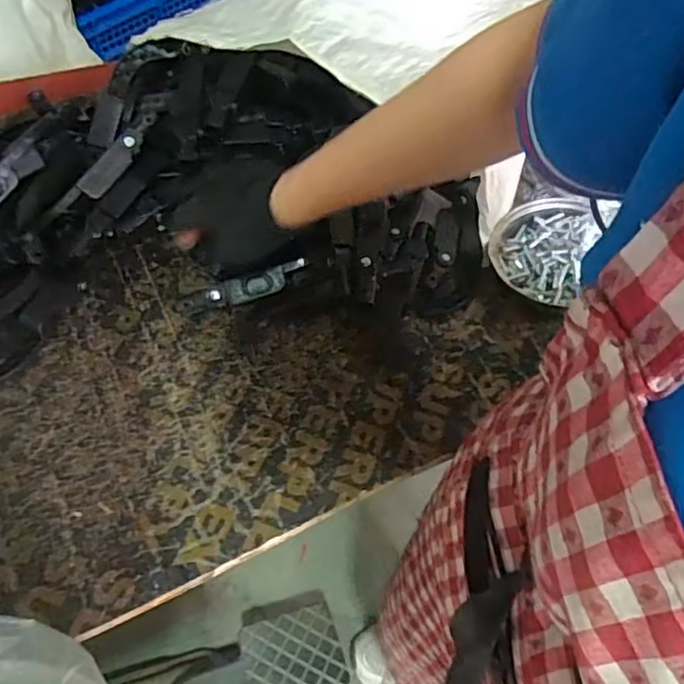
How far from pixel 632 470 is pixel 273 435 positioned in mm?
428

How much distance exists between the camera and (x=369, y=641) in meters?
1.10

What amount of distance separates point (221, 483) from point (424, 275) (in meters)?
0.28

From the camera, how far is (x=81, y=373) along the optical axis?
0.60m

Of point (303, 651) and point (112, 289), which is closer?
point (112, 289)

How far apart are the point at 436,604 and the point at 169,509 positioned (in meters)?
0.24

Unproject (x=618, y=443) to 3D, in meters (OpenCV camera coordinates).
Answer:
(0.073, 0.027, 0.170)

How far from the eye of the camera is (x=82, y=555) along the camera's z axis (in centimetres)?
50.8

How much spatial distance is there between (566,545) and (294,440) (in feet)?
1.28

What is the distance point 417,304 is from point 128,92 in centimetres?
36.9

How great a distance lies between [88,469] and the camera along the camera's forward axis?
549 millimetres

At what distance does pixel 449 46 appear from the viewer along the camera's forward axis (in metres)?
0.68

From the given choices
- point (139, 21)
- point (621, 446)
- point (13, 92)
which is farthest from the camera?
point (139, 21)

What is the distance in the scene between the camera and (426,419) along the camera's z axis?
575mm

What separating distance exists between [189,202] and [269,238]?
9.0cm

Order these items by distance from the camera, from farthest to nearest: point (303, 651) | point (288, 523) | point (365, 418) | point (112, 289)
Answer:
point (303, 651) → point (112, 289) → point (365, 418) → point (288, 523)

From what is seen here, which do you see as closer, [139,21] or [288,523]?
[288,523]

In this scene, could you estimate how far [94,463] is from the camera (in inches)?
21.73

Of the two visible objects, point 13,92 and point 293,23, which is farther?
point 13,92

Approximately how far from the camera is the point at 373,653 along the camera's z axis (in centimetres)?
108.9

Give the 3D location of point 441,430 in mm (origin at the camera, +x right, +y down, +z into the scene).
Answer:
(88, 78, 569)

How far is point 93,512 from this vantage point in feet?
1.73

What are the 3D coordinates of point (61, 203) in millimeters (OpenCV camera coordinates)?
(-271, -134, 622)
